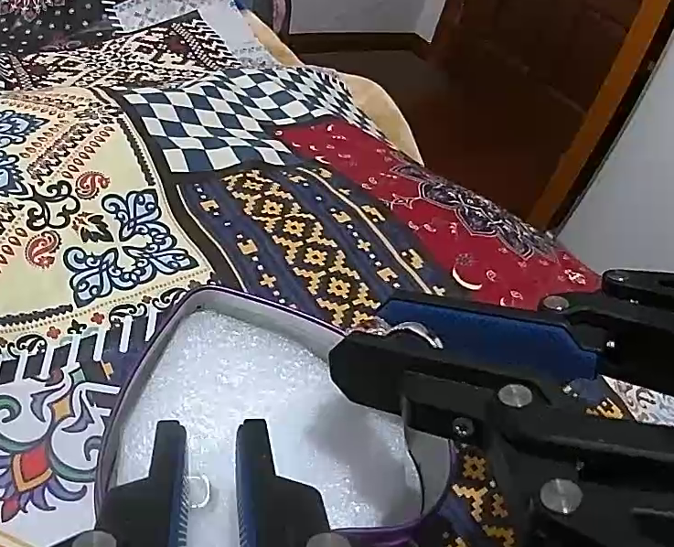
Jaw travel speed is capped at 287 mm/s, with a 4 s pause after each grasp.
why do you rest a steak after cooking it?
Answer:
Resting lets the juices settle so less runs out when you cut it.
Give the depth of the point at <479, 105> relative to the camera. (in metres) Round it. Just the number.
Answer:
1.98
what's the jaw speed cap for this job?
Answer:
287 mm/s
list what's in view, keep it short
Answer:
Two grippers, purple-rimmed box, white lining, small shiny ring-like item, patterned cloth, brown door
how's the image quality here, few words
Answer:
Usable, a bit soft and grainy
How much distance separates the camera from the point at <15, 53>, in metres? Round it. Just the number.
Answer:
0.47
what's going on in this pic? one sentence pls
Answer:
Two black and blue grippers are working at an open purple-rimmed box with a white foamy lining, set on a colorful patchwork-print cloth.
